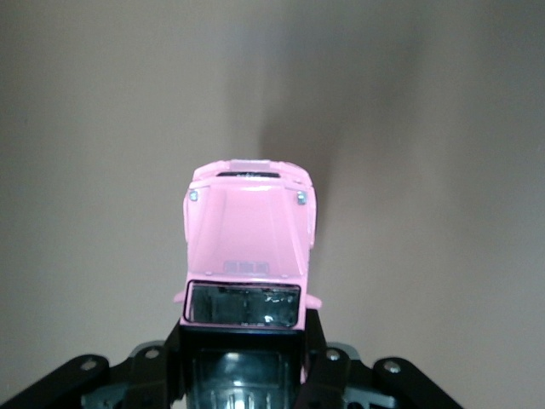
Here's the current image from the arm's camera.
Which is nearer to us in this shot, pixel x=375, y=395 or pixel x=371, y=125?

pixel x=375, y=395

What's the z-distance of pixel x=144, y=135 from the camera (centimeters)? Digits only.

25.9

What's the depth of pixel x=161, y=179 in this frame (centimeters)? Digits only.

26.7

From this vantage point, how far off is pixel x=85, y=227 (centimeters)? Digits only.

27.8

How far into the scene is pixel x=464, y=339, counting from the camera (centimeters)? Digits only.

29.7

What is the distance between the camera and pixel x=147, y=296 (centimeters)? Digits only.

29.2

